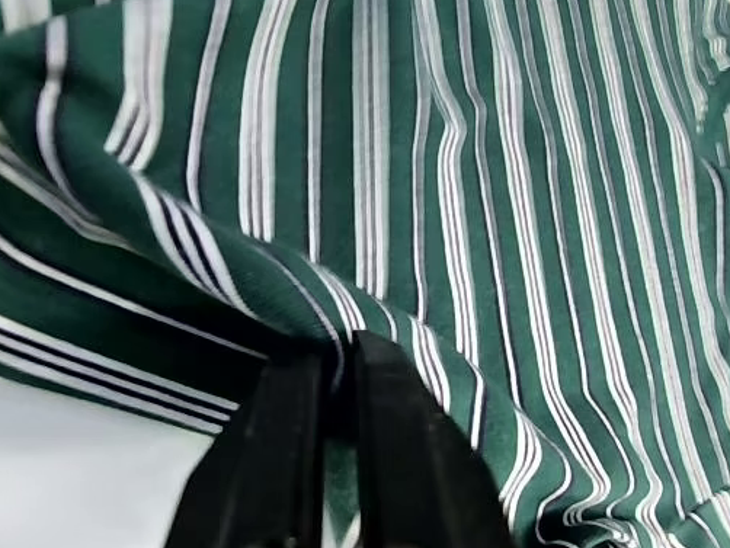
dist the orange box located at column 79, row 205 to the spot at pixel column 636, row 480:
Not in frame.
striped fabric in frame:
Y.
